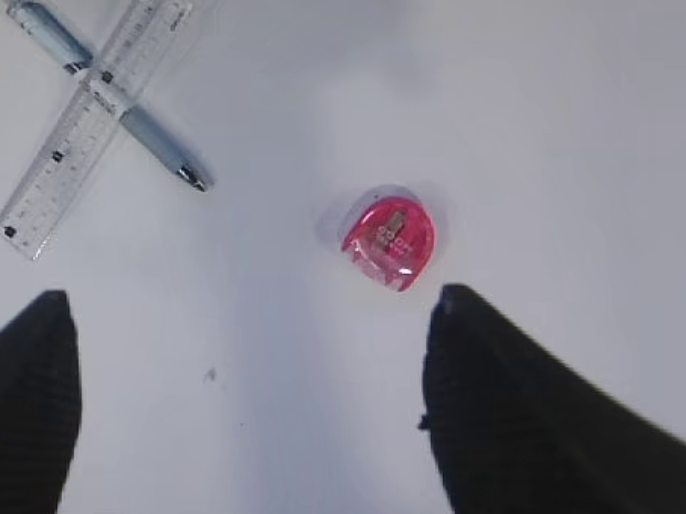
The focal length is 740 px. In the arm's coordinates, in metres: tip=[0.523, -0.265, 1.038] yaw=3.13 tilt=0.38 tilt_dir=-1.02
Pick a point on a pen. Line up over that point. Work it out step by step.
Pen: at (30, 14)
Spot straight below the gripper: (342, 153)
Offset right in the image: about -0.161 m
Offset up in the image: about 0.068 m
Image right, in the arm's axes = (cos(yaw), sin(yaw)) = (cos(3.13), sin(3.13)) = (-1.000, 0.012)
Image up, in the arm's axes = (-sin(yaw), cos(yaw)) = (-0.012, -1.000)
Move = offset right * image right + offset up * image up = -0.161 * (-1.000, 0.012) + 0.068 * (-0.012, -1.000) = (0.160, -0.070) m
Target = tip + move = (0.523, -0.265) + (0.160, -0.070) = (0.683, -0.335) m
Distance to move = sqrt(0.160^2 + (-0.070)^2) = 0.175 m
Lined up already (within 0.02 m)? 0.175 >= 0.02, so no
